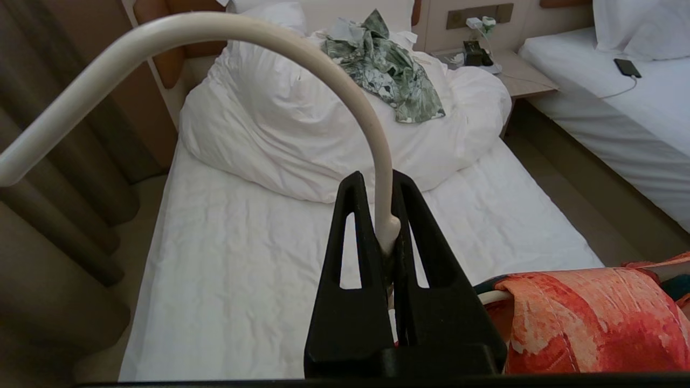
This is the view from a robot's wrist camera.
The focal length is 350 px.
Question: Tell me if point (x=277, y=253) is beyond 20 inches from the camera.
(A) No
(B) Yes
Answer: B

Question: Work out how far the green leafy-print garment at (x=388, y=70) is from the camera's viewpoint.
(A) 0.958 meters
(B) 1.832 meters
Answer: A

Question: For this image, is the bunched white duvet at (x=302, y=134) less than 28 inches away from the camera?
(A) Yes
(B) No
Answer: B

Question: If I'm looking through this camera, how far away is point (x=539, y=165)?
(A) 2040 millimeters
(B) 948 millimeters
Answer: A

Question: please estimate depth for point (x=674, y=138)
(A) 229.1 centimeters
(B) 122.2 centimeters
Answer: B

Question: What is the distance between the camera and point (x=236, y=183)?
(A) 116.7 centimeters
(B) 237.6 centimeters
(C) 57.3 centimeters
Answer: A

